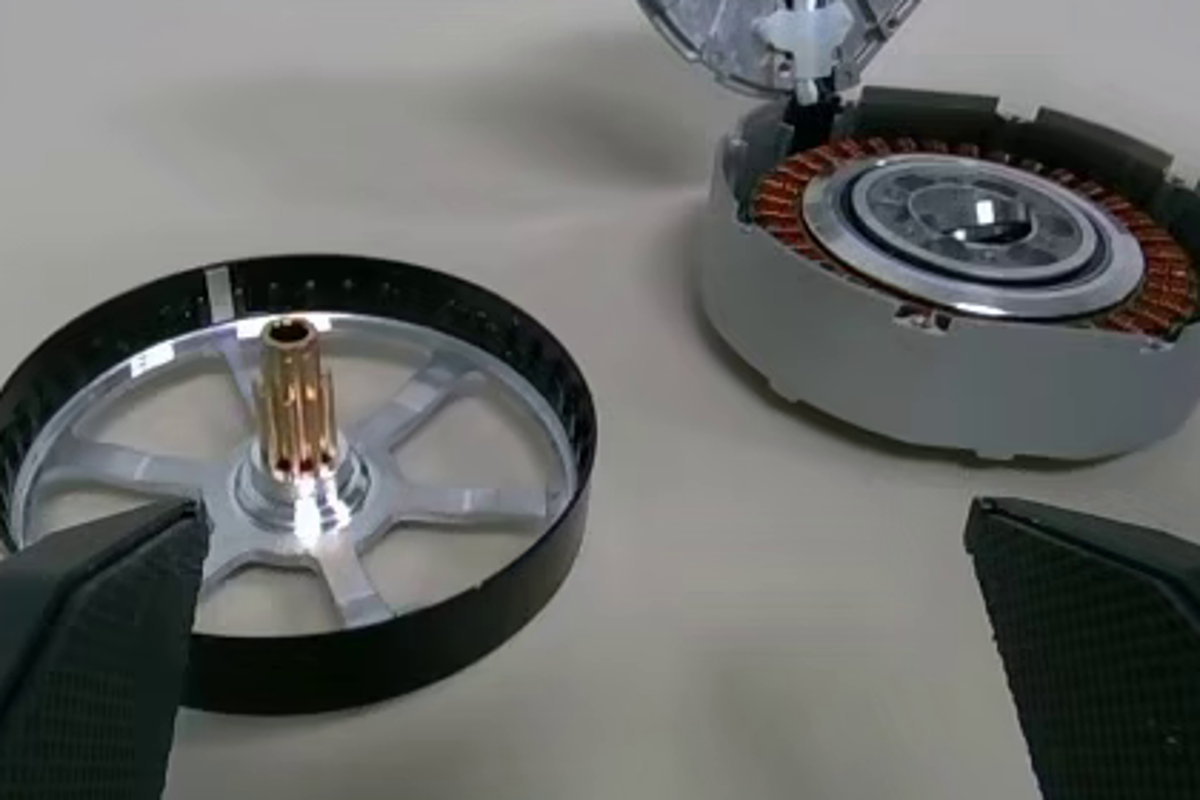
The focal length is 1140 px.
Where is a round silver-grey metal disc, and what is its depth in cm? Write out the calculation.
Pixel: (967, 235)
Edges: (804, 194), (1142, 278)
Size in the image = sqrt((1142 - 804)**2 + (278 - 194)**2) = 348 px
Real size ~ 5.8 cm
Depth = focal length * real size / size in the image = 1140 * 5.8 / 348 = 19.0 cm
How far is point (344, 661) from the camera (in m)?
0.135
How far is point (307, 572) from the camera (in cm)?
15.8
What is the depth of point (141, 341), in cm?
18.4
